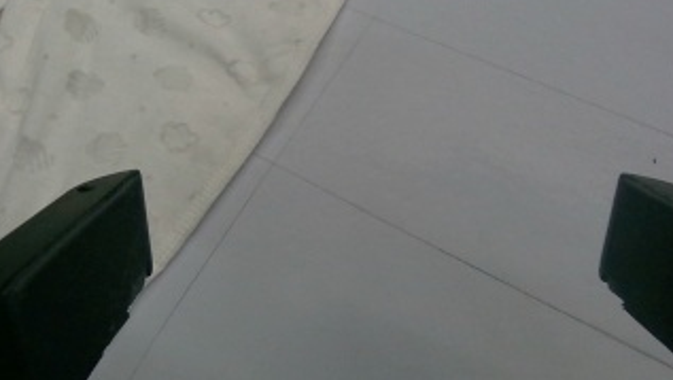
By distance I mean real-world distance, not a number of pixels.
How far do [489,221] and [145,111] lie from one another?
154 millimetres

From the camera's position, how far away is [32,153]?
0.633 feet

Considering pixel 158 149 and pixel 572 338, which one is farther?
pixel 158 149

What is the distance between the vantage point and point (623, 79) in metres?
0.21

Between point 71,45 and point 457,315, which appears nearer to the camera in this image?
point 457,315

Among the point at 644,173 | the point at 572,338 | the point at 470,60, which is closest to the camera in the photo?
the point at 572,338

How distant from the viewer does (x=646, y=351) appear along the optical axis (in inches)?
6.45

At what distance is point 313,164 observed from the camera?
194 millimetres

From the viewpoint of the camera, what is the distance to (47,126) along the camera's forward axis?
199mm

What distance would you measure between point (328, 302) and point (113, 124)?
0.12m

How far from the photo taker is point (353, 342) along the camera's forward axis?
167mm

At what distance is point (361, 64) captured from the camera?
214 millimetres

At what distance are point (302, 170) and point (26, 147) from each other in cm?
11.9

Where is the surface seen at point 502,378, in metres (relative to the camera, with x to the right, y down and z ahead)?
(0.056, 0.064, 0.162)

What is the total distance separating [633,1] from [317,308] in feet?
0.70

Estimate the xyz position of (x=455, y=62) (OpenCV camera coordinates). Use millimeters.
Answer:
(55, -60, 213)

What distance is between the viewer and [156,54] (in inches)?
8.44

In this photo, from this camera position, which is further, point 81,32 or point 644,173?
point 81,32

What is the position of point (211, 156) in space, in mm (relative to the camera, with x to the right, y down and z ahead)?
(-53, -14, 193)

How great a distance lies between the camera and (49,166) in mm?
191

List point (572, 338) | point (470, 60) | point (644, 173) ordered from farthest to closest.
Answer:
point (470, 60)
point (644, 173)
point (572, 338)

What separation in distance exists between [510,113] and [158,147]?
15.4cm

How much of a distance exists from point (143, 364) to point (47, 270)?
0.12 metres
